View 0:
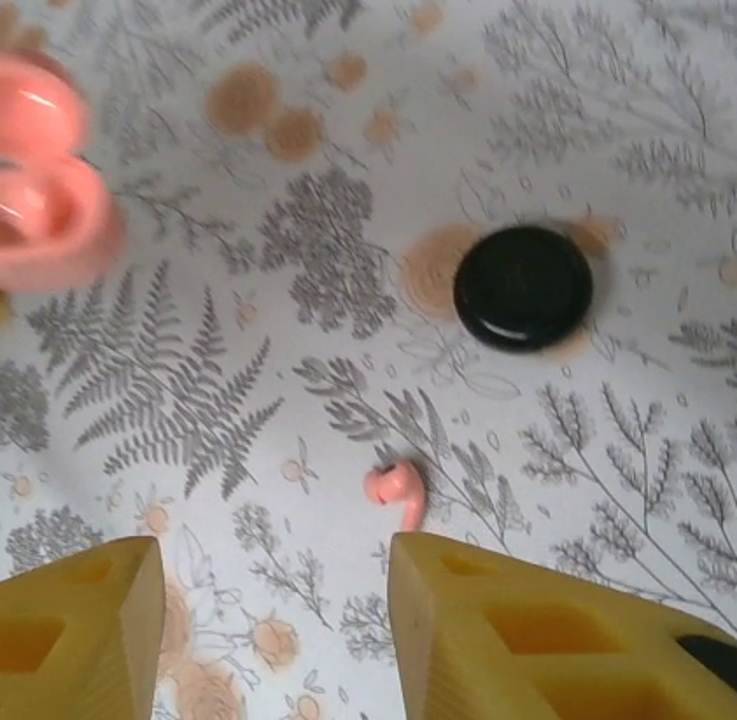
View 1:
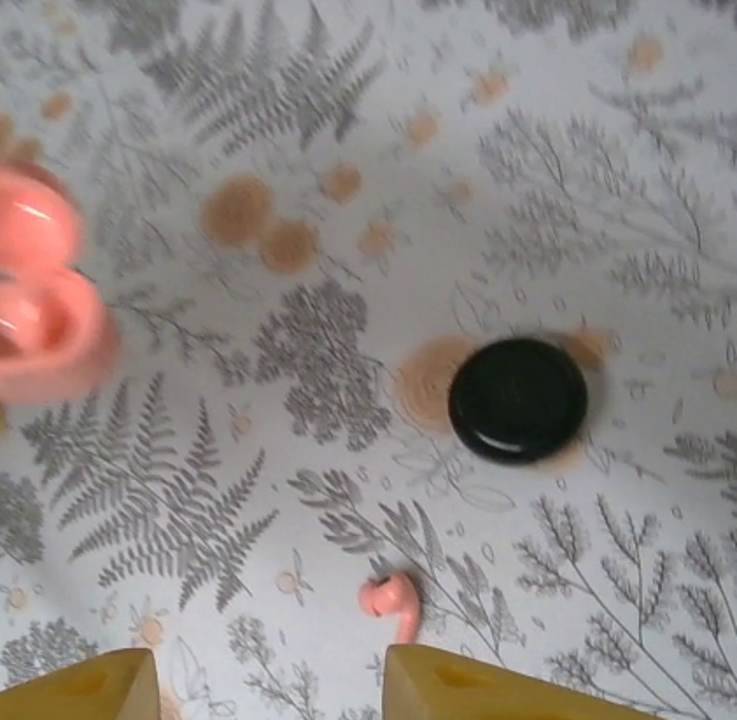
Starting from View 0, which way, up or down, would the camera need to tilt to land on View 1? Up.
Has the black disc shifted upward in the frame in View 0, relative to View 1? Yes.
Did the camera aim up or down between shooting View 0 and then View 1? Up.
